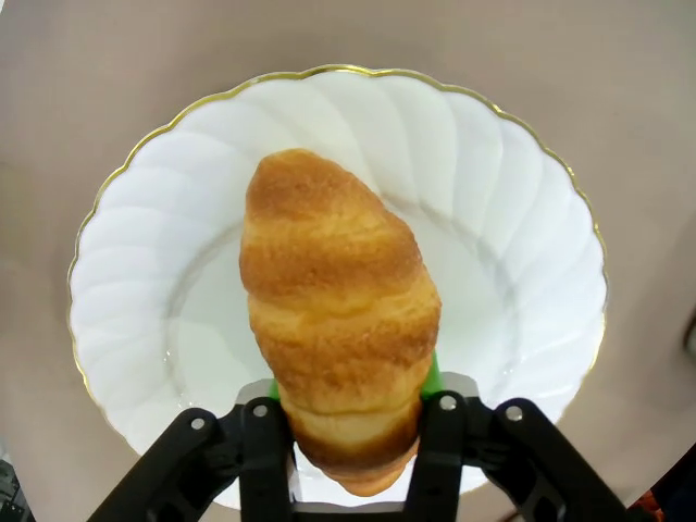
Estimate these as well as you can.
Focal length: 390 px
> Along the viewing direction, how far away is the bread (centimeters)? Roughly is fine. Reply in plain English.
The z-distance from the camera to the bread is 9 cm.
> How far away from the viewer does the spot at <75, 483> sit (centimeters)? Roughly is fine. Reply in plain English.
Measured from the camera, the spot at <75, 483> is 19 cm away.
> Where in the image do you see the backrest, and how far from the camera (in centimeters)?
I don't see any backrest in this image.
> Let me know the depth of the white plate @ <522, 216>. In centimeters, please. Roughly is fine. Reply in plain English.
The white plate @ <522, 216> appears at a camera distance of 12 cm.
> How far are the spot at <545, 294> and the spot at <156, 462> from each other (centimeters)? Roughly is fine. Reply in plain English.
Taking depth into account, the spot at <545, 294> and the spot at <156, 462> are 14 cm apart.
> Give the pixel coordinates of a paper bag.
I can't tell, because I don't see any paper bag.
